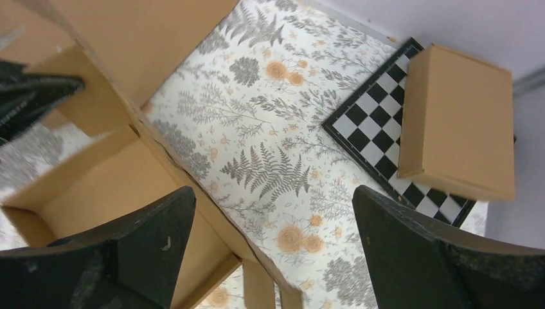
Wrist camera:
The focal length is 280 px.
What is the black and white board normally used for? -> Playing chess or checkers
With the surface at [68, 159] as zero, what's the depth of the surface at [173, 80]? Roughly is fine. -> Something like 12cm.
Between the surface at [153, 24] and the surface at [119, 163], what's closest to the camera? -> The surface at [119, 163] is closest.
Find the depth of the chessboard at pixel [369, 138]. Roughly is fine. -> That's 52cm.
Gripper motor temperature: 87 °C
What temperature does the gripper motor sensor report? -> 87 °C
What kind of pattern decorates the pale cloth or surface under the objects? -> It has a botanical pattern of fern-like leaves and flowers.
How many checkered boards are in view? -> There is one checkered board.
